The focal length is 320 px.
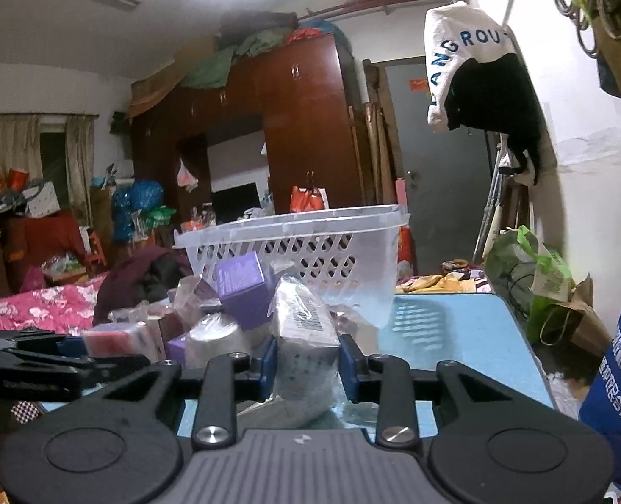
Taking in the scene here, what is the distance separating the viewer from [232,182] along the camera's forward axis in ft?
11.194

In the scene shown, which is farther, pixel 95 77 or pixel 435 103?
pixel 95 77

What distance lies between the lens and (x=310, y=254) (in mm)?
320

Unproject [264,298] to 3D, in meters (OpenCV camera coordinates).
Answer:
(-0.034, 0.035, 0.233)

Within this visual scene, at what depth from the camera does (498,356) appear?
238 mm

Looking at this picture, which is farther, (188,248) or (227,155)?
(227,155)

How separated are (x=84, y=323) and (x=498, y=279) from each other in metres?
1.647

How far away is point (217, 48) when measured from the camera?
266.6cm

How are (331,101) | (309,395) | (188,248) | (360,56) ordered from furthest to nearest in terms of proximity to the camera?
(360,56) → (331,101) → (188,248) → (309,395)

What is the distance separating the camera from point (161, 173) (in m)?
3.201

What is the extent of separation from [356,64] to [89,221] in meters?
3.413

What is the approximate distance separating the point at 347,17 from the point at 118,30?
251.0 centimetres

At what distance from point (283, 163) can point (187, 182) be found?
124.0 cm

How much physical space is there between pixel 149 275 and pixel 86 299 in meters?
0.584

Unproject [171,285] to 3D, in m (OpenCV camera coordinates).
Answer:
(-0.561, 0.133, 1.186)

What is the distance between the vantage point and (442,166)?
7.865 feet

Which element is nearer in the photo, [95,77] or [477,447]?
[477,447]

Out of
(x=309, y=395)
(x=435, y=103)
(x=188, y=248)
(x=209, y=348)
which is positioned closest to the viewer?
(x=309, y=395)

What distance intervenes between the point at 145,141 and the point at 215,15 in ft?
5.548

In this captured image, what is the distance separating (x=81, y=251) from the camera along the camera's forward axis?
2686 millimetres

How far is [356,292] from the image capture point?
320mm

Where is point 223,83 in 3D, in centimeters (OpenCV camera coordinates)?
(-82.2, -162.3, 263.7)

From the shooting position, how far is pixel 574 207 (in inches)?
29.55
